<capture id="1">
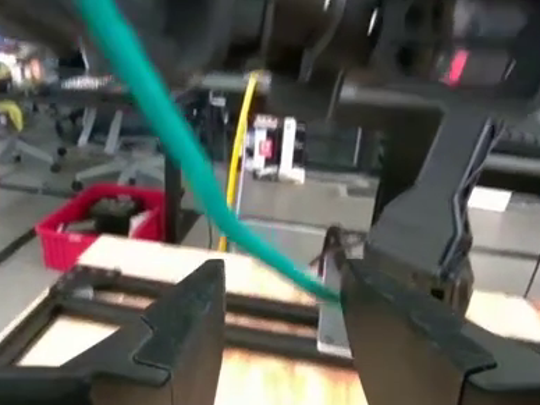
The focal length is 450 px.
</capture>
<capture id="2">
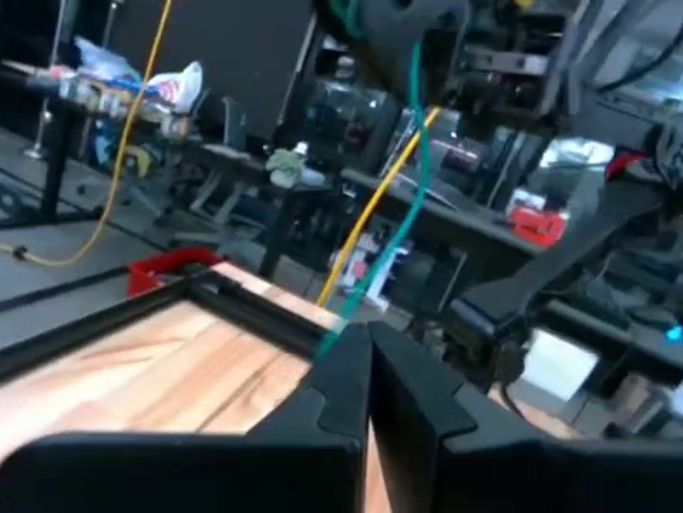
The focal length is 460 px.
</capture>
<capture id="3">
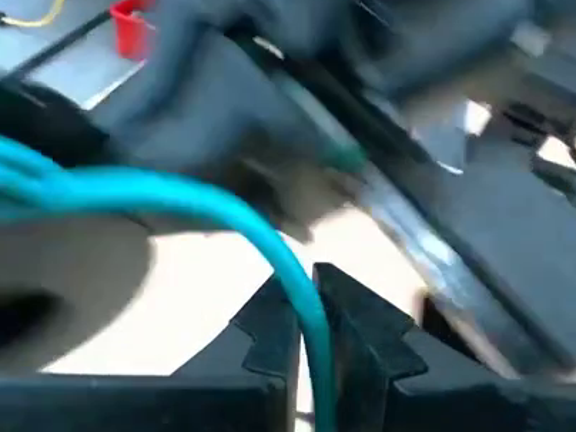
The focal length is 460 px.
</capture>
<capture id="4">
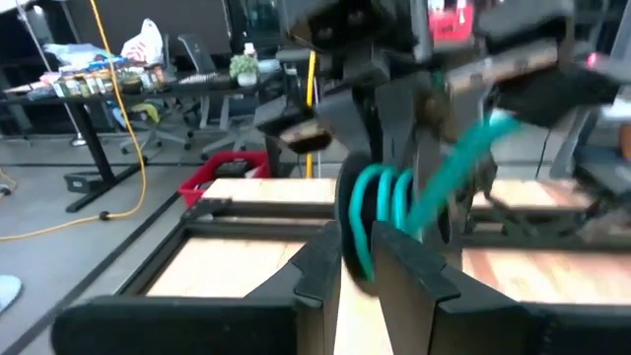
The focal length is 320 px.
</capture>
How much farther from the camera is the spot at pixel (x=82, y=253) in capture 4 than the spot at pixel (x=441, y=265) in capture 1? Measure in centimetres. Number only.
139.6
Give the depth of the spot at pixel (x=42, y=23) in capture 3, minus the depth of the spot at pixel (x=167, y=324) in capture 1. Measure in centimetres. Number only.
195.0
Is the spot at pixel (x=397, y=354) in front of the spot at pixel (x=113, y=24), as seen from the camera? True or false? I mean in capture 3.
true
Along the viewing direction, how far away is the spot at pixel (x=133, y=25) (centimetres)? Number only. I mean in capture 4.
301.0
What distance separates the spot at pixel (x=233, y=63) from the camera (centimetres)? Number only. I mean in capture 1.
10.0
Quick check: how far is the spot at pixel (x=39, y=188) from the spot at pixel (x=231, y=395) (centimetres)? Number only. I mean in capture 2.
323.5
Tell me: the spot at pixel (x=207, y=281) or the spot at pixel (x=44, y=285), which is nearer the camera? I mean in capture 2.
spot at pixel (x=207, y=281)
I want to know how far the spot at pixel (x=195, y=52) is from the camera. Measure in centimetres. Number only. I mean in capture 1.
8.6
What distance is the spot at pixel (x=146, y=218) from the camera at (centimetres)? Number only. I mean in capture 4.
204.7
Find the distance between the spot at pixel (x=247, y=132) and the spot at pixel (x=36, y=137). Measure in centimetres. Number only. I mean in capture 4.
298.7
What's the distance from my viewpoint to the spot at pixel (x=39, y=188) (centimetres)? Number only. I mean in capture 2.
297.0
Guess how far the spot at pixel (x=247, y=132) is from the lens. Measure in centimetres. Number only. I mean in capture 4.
277.3
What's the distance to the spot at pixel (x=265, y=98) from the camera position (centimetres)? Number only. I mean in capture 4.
184.5
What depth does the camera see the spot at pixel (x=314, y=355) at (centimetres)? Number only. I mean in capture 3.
8.3
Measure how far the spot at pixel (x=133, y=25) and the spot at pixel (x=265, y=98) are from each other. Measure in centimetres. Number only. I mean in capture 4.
211.8
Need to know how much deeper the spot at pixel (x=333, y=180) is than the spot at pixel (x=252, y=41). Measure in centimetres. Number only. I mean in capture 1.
310.8
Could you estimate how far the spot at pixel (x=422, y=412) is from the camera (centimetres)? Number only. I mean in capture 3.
4.9
